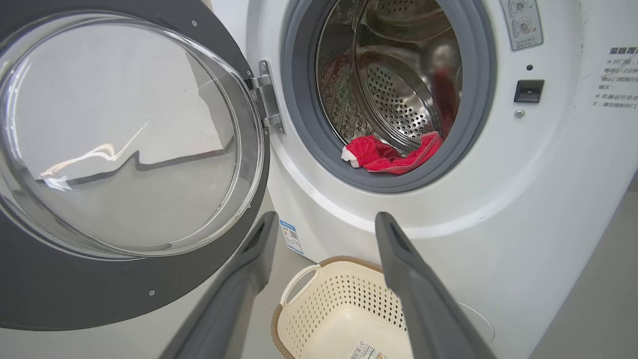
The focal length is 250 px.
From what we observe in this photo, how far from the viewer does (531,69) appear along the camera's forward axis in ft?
0.739

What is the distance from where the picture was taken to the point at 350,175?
45.8cm

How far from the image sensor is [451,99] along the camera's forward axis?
1.951ft

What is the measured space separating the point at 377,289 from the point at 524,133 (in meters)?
0.384

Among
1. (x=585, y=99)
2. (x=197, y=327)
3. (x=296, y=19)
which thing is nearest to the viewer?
(x=197, y=327)

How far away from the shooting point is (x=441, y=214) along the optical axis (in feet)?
1.208

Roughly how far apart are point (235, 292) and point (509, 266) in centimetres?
38.0

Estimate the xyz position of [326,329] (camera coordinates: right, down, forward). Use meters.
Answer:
(0.021, 0.296, 0.553)

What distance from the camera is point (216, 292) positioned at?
0.227 feet

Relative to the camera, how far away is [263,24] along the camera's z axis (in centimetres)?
41.1

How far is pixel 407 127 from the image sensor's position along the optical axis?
718 millimetres

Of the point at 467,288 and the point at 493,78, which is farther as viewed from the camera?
the point at 467,288

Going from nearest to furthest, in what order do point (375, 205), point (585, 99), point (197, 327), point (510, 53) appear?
point (197, 327) < point (585, 99) < point (510, 53) < point (375, 205)

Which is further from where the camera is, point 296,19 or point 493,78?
point 296,19

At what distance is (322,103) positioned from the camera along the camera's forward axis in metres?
0.518

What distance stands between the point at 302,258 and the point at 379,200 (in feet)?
1.308

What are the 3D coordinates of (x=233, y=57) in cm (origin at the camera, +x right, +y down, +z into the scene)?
(-14.3, -24.1, 41.1)

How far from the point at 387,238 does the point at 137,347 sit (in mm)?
779

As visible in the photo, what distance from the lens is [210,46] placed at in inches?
14.59

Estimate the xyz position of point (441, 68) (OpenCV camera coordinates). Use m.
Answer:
(0.302, -0.319, 0.583)

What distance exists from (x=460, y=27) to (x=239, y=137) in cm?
37.0

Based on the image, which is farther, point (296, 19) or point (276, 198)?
point (276, 198)

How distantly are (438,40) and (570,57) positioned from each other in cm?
44.4
